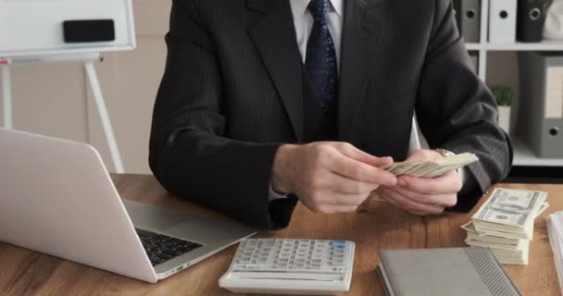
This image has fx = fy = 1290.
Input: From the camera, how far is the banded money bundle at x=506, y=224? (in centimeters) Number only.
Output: 161
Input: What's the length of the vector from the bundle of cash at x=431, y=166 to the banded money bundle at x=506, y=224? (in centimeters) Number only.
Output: 12
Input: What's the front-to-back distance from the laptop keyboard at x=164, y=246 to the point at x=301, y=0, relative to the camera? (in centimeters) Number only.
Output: 44
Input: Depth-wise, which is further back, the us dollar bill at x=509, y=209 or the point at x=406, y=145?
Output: point at x=406, y=145
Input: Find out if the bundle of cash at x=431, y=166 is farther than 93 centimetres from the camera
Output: yes
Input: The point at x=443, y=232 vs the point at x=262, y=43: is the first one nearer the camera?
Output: yes
